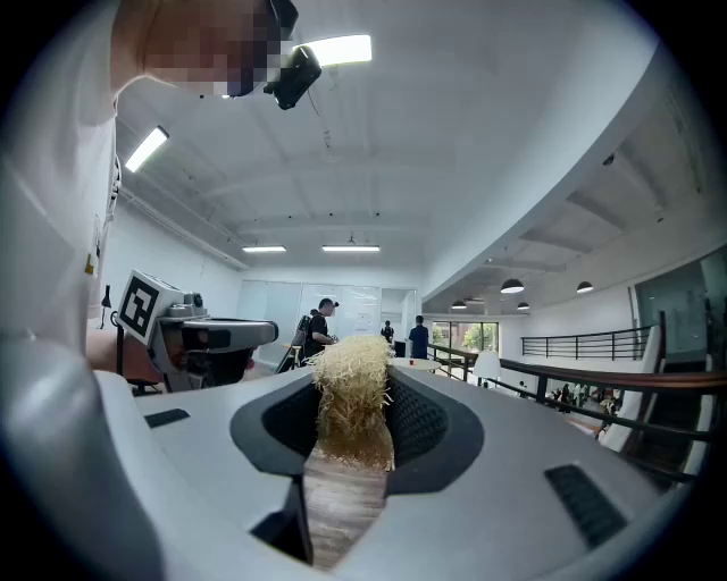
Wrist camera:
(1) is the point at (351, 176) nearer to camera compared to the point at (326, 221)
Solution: yes
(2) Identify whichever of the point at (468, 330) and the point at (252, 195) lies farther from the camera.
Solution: The point at (468, 330) is the farther one.
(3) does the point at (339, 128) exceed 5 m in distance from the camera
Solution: no
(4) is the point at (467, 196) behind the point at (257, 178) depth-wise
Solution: no
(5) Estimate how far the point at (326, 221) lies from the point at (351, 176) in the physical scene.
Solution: About 1.47 m apart.
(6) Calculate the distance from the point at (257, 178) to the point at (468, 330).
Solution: 8.23 m or so.
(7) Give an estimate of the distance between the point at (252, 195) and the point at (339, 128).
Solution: My estimate is 2.45 m.
